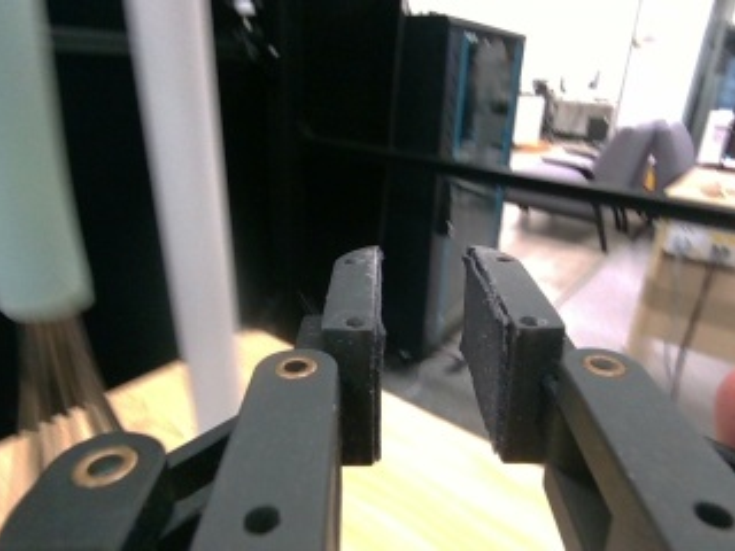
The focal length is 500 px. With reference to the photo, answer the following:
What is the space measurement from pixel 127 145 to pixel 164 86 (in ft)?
3.844

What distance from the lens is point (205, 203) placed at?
0.157 meters

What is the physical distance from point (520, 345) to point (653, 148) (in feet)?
12.178

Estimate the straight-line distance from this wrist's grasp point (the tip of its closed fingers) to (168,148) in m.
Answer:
0.092

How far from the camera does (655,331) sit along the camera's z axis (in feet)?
4.502

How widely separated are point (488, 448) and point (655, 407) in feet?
1.567

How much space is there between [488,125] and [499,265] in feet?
5.693

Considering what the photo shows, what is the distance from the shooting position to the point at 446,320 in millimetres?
1917

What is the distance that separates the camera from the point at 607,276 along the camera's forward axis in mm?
2690

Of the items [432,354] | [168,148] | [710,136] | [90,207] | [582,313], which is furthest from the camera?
[710,136]

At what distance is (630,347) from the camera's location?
145.4 cm

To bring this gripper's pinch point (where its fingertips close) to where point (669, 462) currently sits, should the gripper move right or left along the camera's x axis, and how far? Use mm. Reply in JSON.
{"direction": "right", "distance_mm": 19}

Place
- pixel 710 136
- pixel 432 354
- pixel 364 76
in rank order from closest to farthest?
pixel 364 76 < pixel 432 354 < pixel 710 136

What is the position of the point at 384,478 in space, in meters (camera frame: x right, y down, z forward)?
(0.017, 0.190, 0.465)

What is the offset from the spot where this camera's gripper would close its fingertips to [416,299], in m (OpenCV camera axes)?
(0.151, 0.074, 1.542)

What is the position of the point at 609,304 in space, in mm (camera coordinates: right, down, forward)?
(1192, 141, 2386)

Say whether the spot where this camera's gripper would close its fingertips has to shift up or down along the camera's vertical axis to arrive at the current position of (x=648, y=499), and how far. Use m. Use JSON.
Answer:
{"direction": "down", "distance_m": 0.016}

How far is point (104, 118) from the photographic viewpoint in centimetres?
111.9

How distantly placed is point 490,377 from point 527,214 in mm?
3974

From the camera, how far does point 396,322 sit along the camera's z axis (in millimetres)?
1704

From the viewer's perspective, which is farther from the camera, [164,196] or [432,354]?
[432,354]

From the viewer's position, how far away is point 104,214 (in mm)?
1186

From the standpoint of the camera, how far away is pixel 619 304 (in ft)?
7.832

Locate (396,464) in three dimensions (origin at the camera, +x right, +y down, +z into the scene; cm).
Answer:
(2.8, 18.3, 48.1)

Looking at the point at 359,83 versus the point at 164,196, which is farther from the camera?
the point at 359,83

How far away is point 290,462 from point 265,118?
1.499 meters
